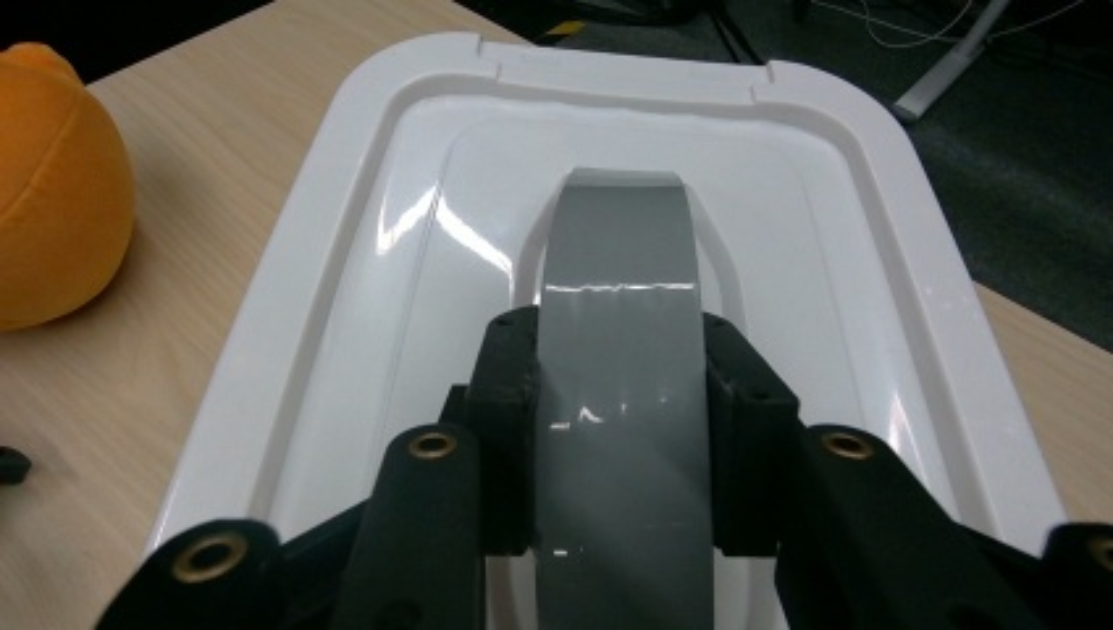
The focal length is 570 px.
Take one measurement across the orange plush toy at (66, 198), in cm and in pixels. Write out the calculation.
True size ≈ 12.9 cm
Opposite edges: (66, 61), (66, 311)
Apparent size = 311 - 61 = 250 px
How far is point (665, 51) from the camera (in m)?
1.565
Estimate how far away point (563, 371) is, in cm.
8.8
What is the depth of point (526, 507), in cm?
7.8
